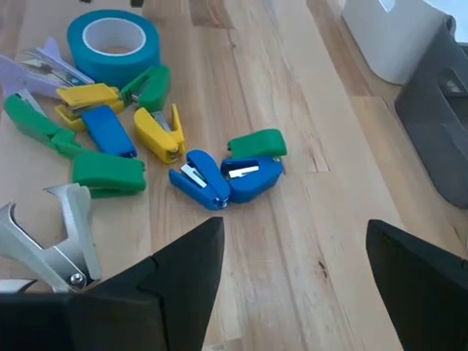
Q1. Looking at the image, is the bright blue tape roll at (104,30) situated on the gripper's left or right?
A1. Left

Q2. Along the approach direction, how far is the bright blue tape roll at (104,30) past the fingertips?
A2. 166 mm

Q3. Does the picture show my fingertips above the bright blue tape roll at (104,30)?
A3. No

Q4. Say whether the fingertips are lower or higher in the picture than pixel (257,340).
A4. Higher

